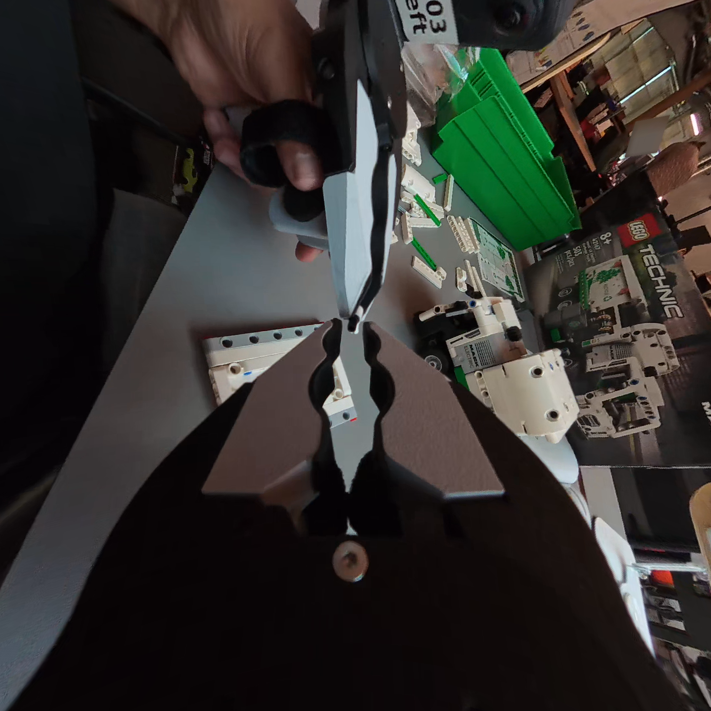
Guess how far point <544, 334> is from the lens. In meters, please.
about 0.507m
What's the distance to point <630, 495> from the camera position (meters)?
about 1.104m
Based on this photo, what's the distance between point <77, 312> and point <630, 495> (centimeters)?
about 159.2cm
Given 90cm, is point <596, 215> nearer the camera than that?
no
